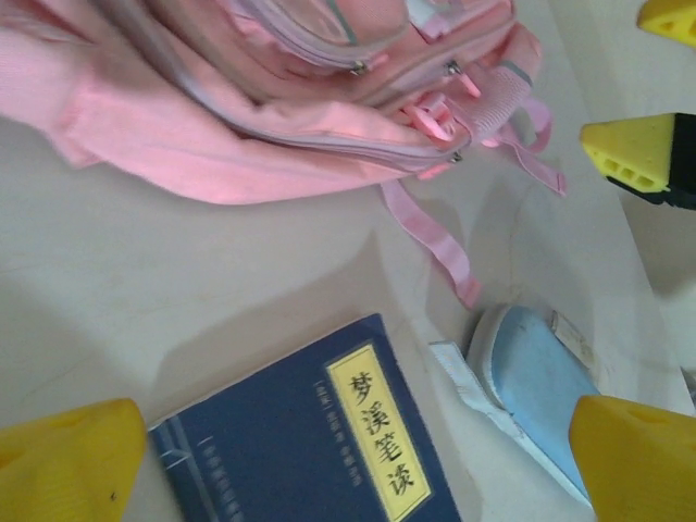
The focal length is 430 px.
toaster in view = No.
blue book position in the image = column 317, row 446
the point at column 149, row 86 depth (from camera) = 15.3 cm.
